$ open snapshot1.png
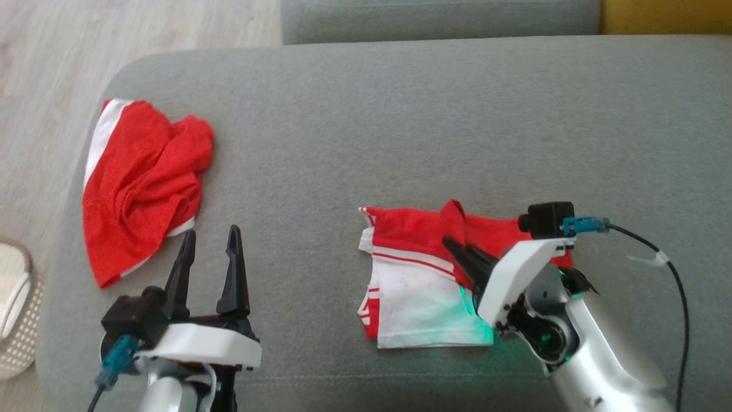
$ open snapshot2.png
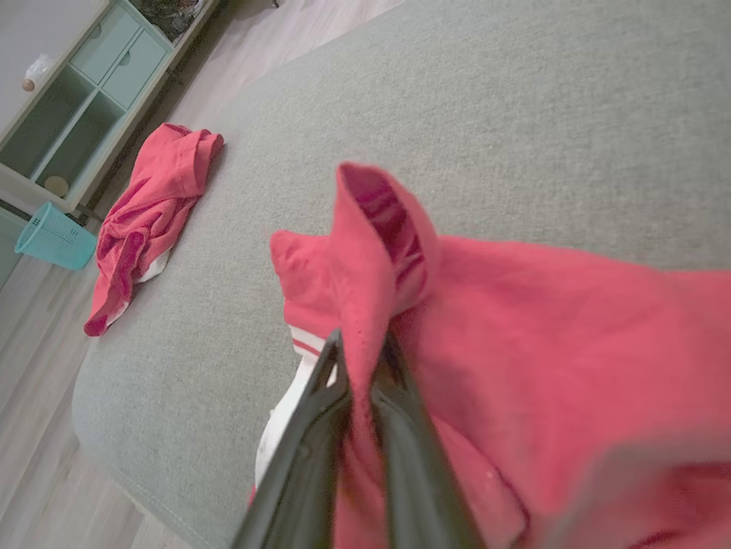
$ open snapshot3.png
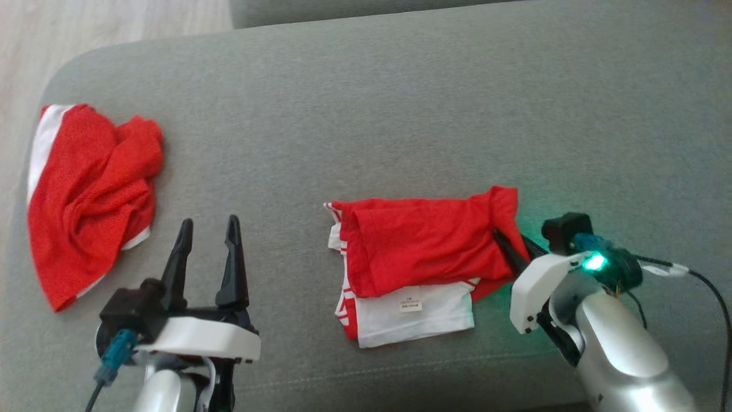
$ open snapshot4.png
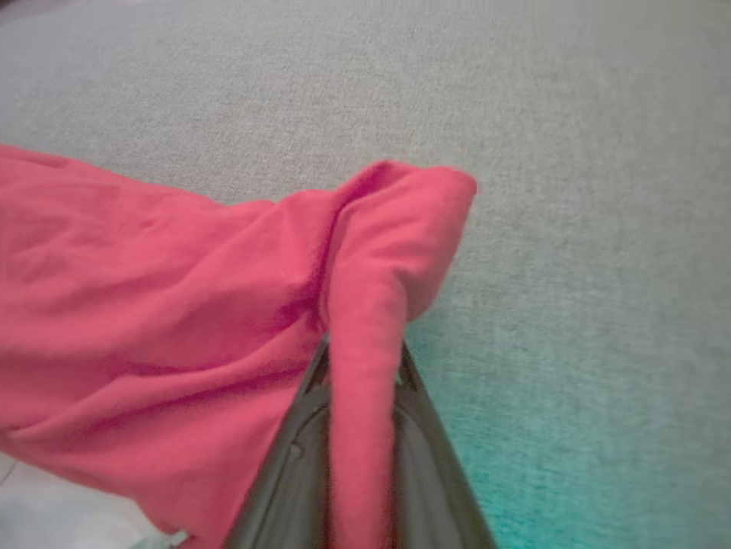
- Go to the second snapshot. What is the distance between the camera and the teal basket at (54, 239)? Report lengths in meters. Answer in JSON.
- {"estimate_m": 1.490}
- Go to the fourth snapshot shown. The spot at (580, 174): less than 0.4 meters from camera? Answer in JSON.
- {"estimate": true}
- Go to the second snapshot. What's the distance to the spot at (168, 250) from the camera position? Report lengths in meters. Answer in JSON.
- {"estimate_m": 0.346}
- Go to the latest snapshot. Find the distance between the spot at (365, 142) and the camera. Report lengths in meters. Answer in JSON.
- {"estimate_m": 0.172}
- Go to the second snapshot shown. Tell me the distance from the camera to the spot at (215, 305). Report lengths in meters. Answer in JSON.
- {"estimate_m": 0.271}
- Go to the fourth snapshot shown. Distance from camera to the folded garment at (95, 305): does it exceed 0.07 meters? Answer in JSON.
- {"estimate": true}
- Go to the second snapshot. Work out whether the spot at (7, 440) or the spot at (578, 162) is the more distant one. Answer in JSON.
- {"estimate": "spot at (7, 440)"}
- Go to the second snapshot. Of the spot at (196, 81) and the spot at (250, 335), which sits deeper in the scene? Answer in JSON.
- {"estimate": "spot at (196, 81)"}
